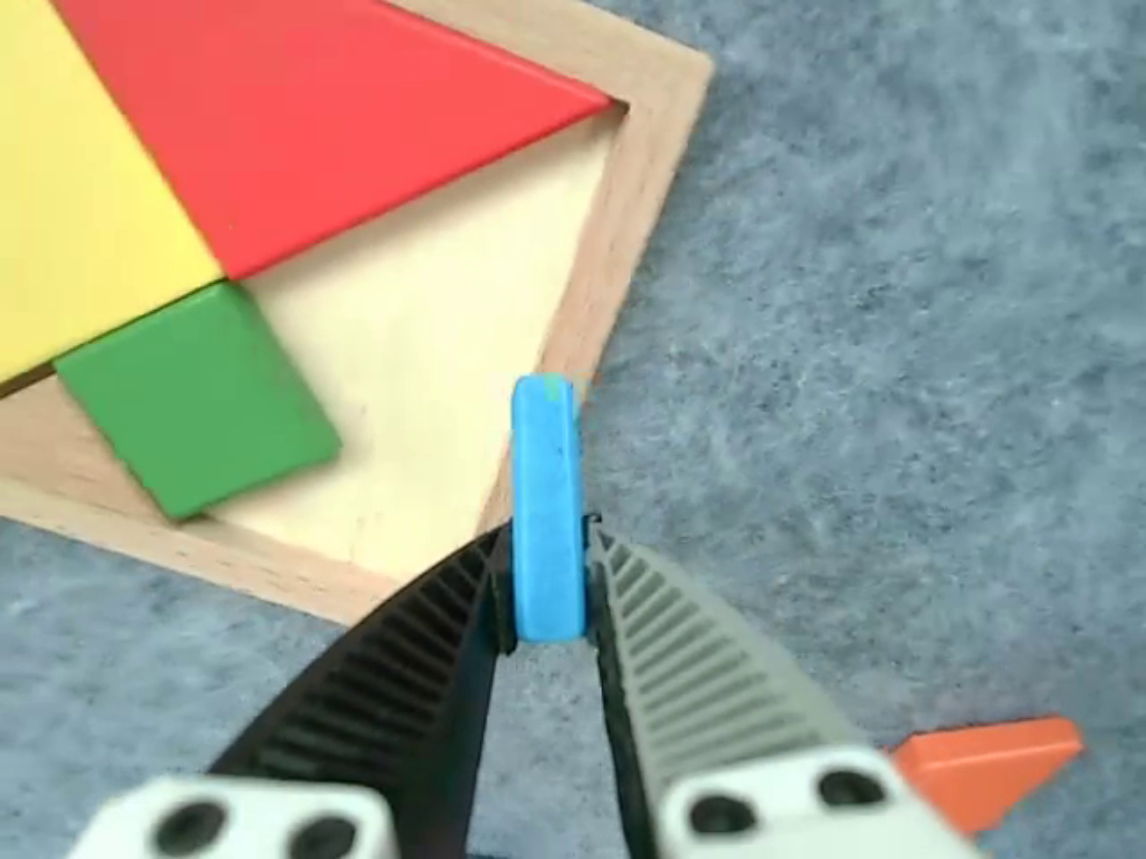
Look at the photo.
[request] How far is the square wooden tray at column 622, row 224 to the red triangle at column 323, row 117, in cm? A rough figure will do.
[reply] Roughly 5 cm.
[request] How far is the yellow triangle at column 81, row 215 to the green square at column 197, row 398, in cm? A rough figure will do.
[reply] Roughly 3 cm.
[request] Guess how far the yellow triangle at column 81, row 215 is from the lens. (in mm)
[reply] Somewhere near 132 mm.
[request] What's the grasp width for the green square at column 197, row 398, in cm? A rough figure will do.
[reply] I'd estimate 4 cm.
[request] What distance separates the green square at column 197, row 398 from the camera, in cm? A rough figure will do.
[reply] Depth: 14 cm.
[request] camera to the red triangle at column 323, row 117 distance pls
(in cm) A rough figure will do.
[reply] The depth is 12 cm.
